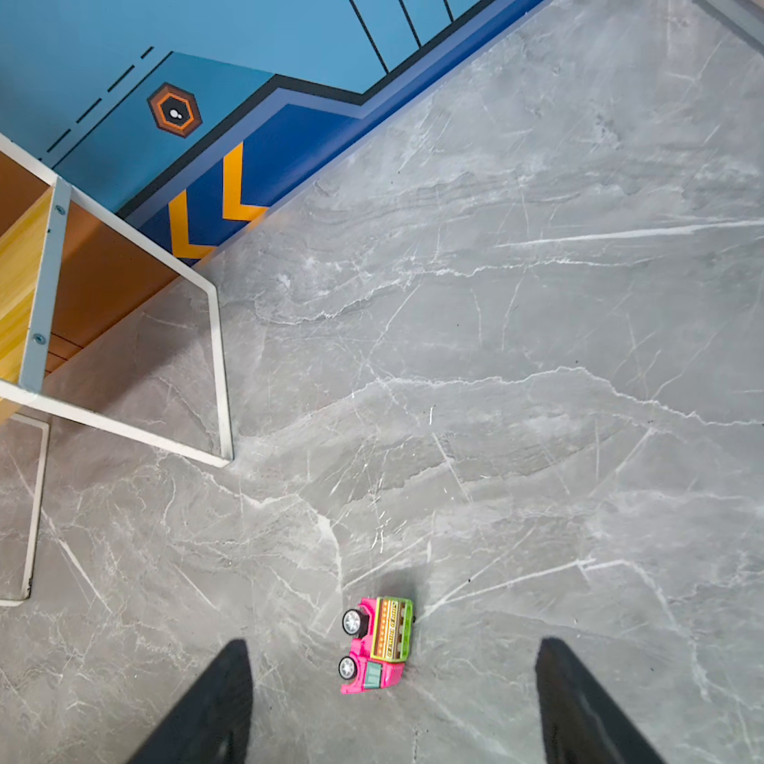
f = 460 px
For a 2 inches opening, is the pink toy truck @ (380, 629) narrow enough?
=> yes
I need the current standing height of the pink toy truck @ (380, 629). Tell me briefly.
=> Its top is 1.2 inches up.
